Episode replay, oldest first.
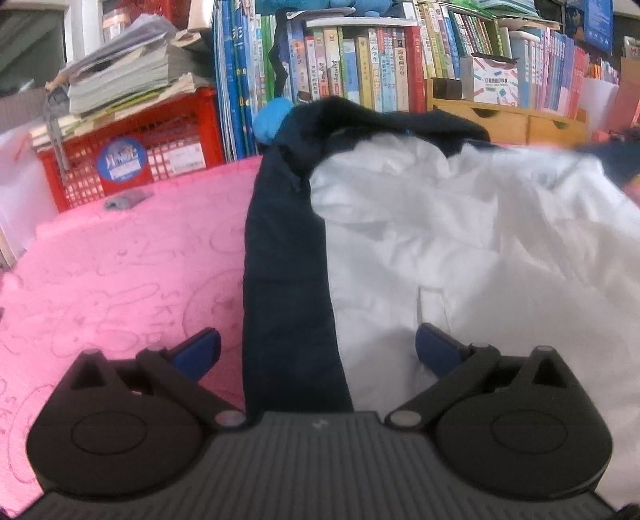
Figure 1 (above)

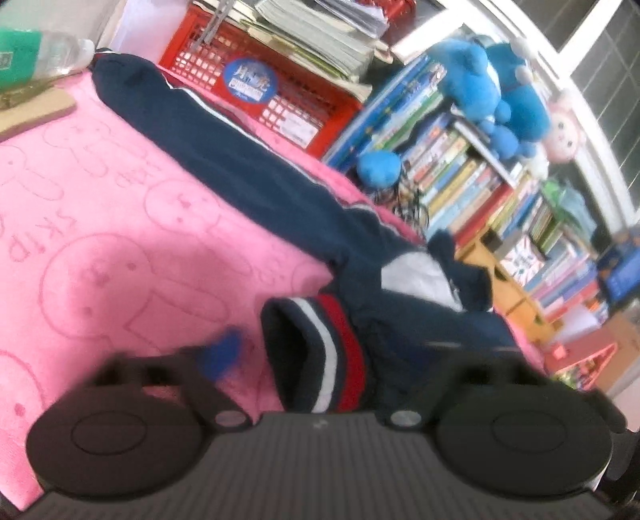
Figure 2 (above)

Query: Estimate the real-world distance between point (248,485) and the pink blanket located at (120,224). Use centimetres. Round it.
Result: About 17 cm.
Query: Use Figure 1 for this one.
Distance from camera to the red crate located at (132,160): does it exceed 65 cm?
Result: No.
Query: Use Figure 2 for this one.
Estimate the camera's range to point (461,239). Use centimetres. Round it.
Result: About 60 cm.
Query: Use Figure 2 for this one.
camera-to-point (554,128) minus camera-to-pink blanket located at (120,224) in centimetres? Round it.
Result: About 35 cm.
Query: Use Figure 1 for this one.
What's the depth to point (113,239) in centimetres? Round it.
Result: About 29 cm.
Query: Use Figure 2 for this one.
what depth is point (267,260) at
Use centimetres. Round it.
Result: About 23 cm.
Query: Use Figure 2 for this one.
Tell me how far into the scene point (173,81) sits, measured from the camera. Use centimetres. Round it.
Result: About 34 cm.
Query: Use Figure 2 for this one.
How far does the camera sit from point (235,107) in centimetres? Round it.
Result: About 45 cm.
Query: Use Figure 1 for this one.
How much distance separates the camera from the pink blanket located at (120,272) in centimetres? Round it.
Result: About 23 cm.
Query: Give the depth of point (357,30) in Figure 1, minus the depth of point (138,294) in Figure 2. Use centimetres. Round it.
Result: 27 cm.
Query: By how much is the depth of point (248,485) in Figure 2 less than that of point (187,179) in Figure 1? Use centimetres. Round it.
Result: 38 cm.
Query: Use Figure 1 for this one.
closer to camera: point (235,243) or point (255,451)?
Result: Point (255,451).
